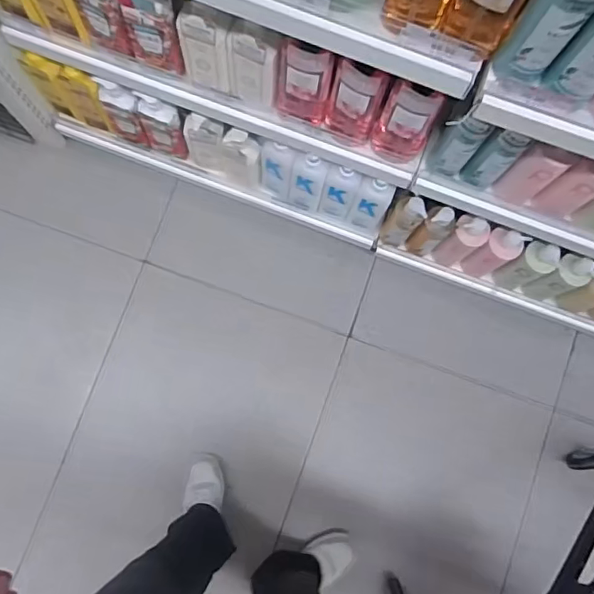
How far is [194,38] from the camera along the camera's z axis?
922 millimetres

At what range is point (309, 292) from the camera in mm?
1484

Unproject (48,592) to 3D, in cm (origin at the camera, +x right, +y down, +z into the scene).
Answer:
(-63.6, 75.7, 125.1)

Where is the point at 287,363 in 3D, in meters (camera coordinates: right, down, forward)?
(-0.025, 0.184, 1.383)

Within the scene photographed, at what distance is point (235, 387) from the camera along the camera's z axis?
4.511 feet

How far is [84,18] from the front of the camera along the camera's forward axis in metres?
0.990

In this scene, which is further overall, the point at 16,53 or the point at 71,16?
the point at 16,53

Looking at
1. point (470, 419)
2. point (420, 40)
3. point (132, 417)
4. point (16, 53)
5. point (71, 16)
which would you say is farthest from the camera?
point (470, 419)

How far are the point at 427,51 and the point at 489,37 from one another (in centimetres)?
8.1

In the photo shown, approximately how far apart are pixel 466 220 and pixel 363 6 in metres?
0.569

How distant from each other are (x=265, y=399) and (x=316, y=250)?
44.0cm

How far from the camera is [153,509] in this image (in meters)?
1.333

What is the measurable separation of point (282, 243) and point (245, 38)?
0.668 metres

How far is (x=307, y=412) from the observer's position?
138.7 cm

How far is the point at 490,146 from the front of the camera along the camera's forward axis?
3.074ft

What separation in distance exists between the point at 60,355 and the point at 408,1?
1.542 meters

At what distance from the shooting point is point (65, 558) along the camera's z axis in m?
1.286

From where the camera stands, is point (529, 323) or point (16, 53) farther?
point (529, 323)

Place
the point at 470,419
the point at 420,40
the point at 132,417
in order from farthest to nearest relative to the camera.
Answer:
the point at 470,419, the point at 132,417, the point at 420,40

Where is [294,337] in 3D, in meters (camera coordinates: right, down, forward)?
(-0.006, 0.112, 1.382)

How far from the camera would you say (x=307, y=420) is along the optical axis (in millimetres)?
1384

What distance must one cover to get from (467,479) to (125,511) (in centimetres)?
99.2
